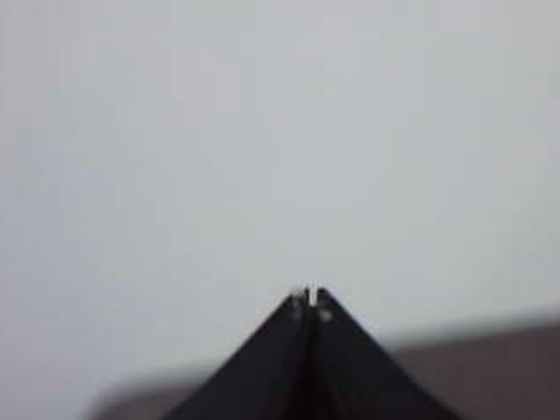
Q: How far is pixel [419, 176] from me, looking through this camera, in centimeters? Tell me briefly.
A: 80.4 centimetres from the camera.
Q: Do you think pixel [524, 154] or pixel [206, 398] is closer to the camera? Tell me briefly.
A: Pixel [206, 398] is nearer the lens.
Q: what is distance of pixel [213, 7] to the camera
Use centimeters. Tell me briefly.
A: The camera is 77.2 centimetres from pixel [213, 7].
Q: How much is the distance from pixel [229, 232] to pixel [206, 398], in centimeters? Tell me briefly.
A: Best guess: 74.3 centimetres.
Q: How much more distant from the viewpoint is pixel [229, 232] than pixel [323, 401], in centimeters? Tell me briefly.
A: Something like 72.9 centimetres.
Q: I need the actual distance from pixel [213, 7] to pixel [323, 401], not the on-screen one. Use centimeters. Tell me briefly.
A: It's about 70.4 centimetres.
